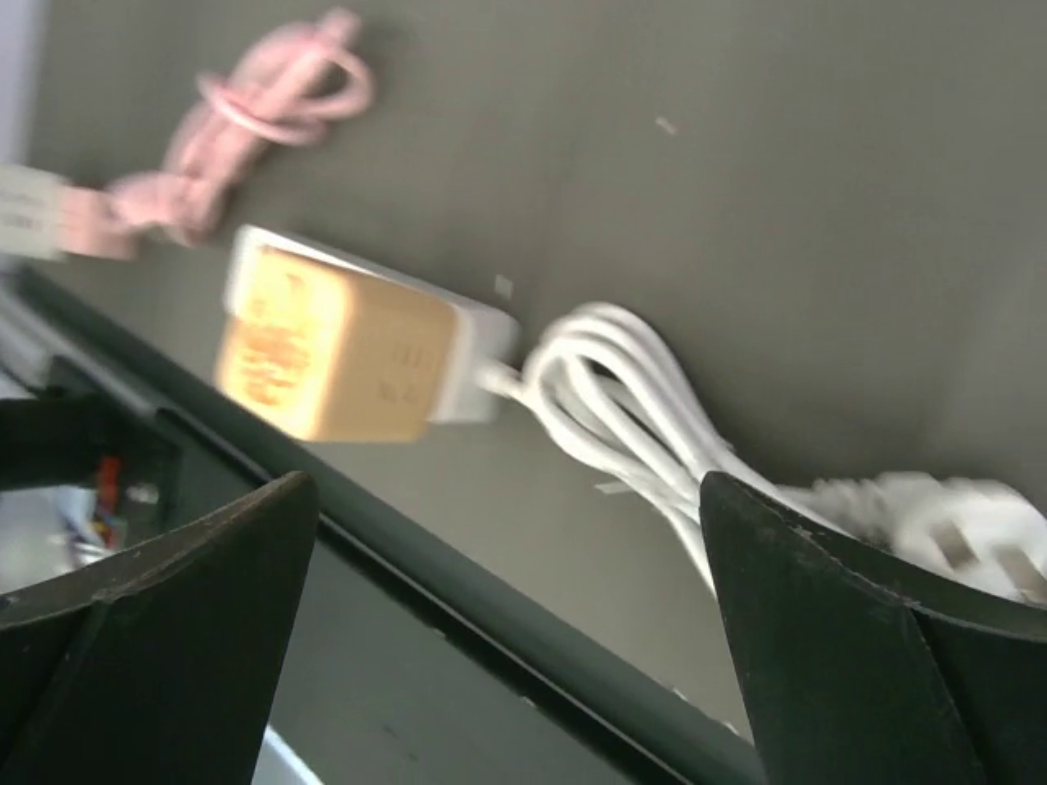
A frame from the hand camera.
Prompt: gripper aperture needed for the beige cube plug?
Response: ~0.078 m

